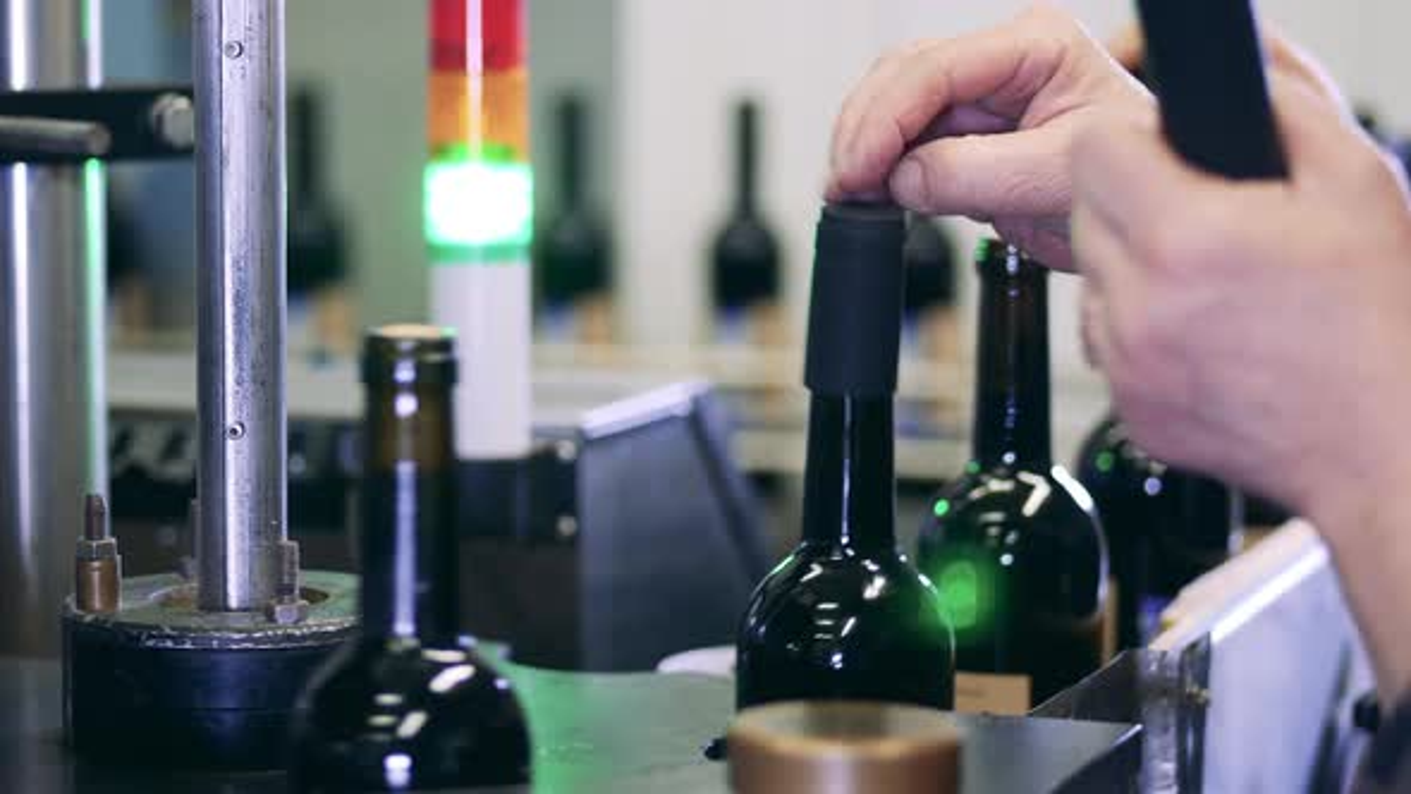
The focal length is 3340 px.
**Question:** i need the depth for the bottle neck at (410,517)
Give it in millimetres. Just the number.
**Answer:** 963

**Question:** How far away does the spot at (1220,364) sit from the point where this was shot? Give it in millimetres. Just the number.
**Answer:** 970

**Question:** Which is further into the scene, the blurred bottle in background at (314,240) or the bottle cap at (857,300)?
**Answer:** blurred bottle in background

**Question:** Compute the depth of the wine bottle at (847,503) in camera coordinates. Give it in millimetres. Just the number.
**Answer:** 1177

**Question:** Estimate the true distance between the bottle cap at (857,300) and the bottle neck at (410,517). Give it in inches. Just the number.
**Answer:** 9.7

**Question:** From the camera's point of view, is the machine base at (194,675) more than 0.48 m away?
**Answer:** yes

